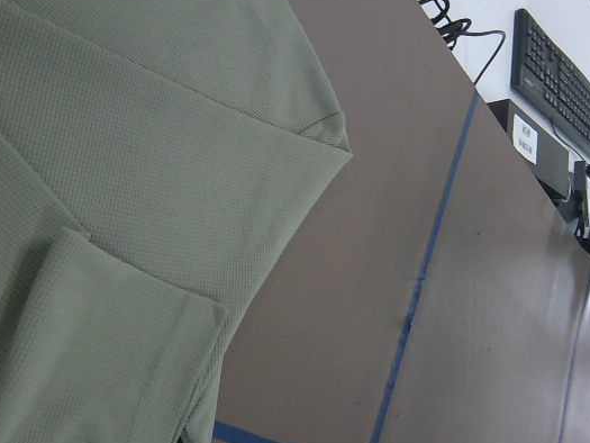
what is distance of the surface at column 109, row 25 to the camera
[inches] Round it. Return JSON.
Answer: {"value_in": 11}
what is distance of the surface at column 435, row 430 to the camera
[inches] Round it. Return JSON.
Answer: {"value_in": 19}
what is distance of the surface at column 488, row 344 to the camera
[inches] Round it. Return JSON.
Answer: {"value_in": 22}
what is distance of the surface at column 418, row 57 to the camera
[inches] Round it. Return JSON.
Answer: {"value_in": 19}
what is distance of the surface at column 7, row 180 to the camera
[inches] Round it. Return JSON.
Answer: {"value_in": 9}
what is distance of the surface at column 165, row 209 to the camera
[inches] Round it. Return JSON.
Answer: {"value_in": 12}
